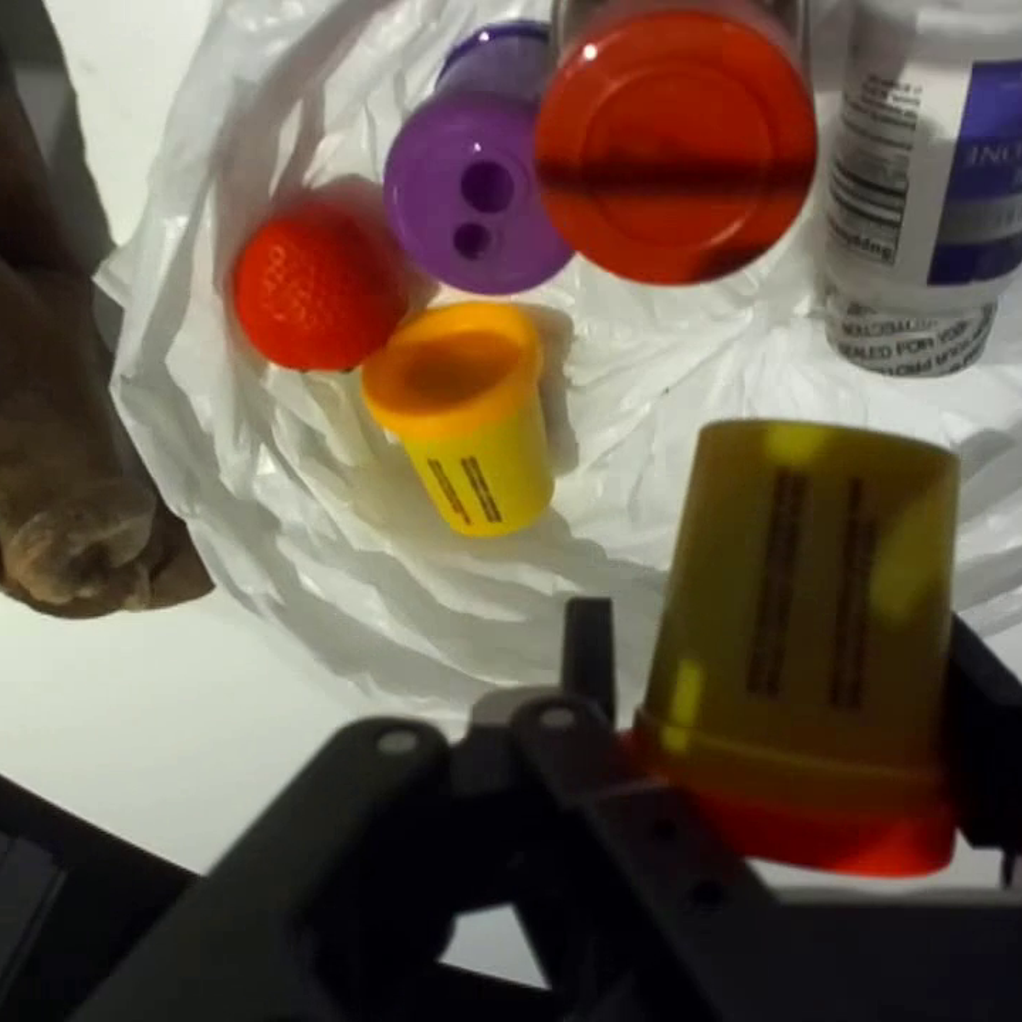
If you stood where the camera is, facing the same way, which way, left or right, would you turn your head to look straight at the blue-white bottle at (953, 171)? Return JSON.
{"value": "right"}

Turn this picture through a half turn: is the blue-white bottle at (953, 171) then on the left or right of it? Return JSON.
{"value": "left"}

